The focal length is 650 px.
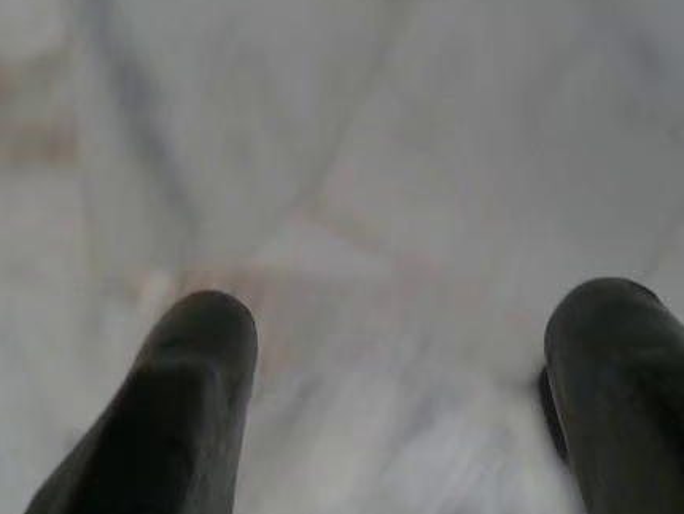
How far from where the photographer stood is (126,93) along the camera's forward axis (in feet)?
2.156

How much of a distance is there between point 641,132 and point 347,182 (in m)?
0.261

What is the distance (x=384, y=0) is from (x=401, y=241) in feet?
0.716

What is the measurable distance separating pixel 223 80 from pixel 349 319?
257 mm

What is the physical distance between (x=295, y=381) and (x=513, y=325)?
21.2 centimetres

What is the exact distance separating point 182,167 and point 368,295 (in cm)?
22.0

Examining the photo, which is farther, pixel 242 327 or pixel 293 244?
pixel 293 244

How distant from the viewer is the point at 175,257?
645 millimetres

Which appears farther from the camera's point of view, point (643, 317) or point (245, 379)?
point (245, 379)

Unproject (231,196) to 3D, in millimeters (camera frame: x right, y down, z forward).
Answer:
(-106, -57, 630)

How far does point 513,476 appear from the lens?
587 millimetres

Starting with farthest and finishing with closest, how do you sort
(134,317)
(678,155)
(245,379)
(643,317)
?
(134,317) → (678,155) → (245,379) → (643,317)

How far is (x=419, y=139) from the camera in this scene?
0.593 m

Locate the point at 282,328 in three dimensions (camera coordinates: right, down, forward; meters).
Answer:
(-0.057, 0.069, 0.622)

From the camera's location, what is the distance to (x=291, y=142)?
2.022ft

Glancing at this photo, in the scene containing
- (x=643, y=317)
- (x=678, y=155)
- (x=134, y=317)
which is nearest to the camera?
(x=643, y=317)

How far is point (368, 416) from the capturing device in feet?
1.993

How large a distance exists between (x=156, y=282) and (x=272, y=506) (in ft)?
0.821

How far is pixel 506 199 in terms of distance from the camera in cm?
58.1

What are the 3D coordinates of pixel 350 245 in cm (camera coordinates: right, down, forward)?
(0.8, -1.0, 60.7)

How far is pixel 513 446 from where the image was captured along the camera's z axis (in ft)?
1.924

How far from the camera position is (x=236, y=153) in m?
0.627
